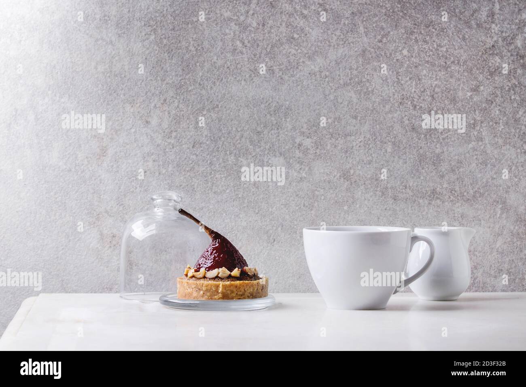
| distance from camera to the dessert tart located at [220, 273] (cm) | 84.4 |
